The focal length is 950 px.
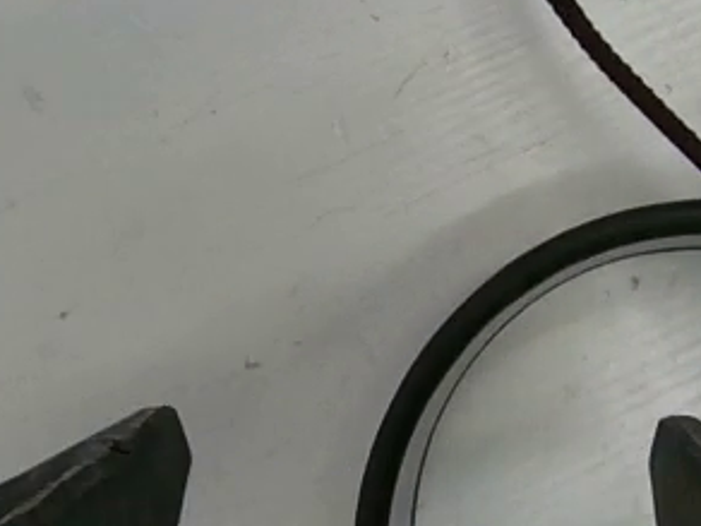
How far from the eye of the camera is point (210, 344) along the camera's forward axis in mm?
229

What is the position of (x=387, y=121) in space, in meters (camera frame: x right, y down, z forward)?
(0.009, -0.032, 0.221)

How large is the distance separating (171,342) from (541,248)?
0.297 feet

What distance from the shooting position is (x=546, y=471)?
0.732 ft

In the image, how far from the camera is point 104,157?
0.749 ft

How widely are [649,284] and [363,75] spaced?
0.270ft

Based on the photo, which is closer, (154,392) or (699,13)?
(699,13)

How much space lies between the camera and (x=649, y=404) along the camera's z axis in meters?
0.22

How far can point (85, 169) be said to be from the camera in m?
0.23

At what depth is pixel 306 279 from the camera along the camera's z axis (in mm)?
226

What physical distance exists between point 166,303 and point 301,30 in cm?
7.1

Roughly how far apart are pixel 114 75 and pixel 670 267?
0.449ft

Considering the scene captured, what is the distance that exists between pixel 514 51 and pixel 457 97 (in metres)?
0.02

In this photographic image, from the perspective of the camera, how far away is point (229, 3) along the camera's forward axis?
8.75 inches

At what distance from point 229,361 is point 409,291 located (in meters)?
0.05

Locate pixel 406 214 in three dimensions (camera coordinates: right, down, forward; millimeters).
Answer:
(14, -11, 222)

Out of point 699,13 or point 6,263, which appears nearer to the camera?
point 699,13

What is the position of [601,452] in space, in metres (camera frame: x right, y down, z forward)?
(0.061, 0.046, 0.221)

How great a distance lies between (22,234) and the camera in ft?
0.76

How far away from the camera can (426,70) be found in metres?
0.22
